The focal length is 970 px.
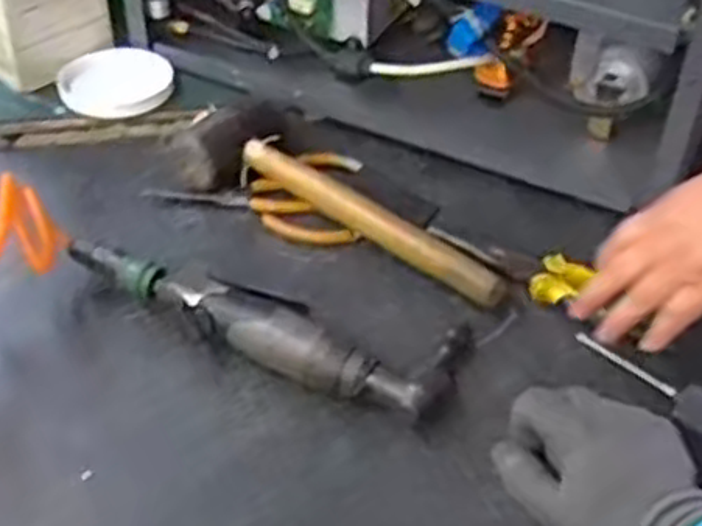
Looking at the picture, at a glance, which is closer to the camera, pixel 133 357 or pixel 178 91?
pixel 133 357

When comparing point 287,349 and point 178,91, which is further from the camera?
point 178,91

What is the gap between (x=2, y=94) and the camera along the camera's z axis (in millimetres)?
878

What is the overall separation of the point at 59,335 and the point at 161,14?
34.7 cm

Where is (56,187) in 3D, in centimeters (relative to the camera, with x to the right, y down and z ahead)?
(-24.1, -6.2, 80.0)

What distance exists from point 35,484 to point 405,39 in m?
0.470

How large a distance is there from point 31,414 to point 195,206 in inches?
8.63

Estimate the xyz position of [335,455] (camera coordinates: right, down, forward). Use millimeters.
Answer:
(-10, 122, 617)

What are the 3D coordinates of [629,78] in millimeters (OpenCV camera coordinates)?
(233, -154, 805)

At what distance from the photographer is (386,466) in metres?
0.614

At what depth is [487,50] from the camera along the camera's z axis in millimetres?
813

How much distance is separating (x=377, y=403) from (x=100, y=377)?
190mm

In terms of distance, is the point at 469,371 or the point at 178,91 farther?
the point at 178,91

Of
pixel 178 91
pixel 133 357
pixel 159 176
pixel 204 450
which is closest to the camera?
pixel 204 450

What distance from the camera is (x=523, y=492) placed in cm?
58.5

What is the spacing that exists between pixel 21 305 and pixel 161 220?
12.6 centimetres

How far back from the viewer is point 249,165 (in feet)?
2.578

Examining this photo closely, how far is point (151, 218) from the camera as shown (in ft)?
2.527

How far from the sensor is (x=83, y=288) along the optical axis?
717 millimetres

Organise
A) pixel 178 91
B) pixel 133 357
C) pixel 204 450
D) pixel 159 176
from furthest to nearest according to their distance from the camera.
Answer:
pixel 178 91 > pixel 159 176 > pixel 133 357 > pixel 204 450

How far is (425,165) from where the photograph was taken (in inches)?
33.20

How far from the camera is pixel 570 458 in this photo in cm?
55.9

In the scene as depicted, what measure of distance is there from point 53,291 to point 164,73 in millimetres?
260
